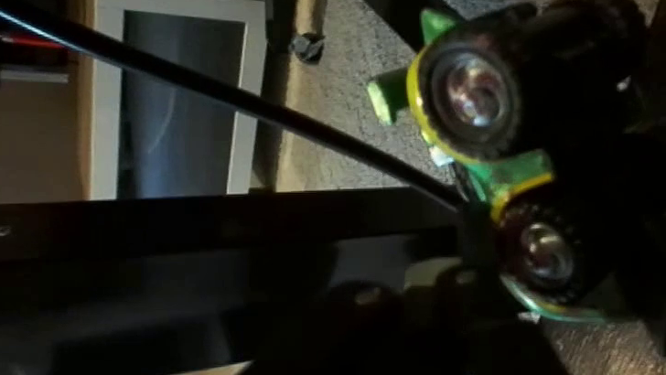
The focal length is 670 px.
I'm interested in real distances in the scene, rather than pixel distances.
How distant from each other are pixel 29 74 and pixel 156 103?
21.60 inches

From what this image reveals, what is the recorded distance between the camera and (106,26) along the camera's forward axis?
4.919ft

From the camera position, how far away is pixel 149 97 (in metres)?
1.770

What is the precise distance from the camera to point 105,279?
14.52 inches

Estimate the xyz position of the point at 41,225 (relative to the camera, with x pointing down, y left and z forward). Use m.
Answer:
(0.019, 0.144, 0.366)

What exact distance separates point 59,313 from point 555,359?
1.092 feet

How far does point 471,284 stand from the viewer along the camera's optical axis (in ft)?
0.400

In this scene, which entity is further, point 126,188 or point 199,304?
point 126,188

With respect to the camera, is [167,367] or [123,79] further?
[123,79]

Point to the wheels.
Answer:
(479, 94)

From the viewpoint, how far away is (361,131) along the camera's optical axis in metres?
1.361

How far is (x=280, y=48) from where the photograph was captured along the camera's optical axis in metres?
1.615

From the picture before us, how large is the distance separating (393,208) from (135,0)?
1217 millimetres

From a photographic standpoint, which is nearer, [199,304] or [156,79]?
[156,79]

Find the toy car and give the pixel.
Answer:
[520,176]

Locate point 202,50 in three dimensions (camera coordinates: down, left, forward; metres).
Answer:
(-0.319, 0.296, 1.616)

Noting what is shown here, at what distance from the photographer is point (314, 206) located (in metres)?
0.424

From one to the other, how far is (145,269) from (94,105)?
53.86 inches

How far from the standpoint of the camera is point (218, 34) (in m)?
1.607
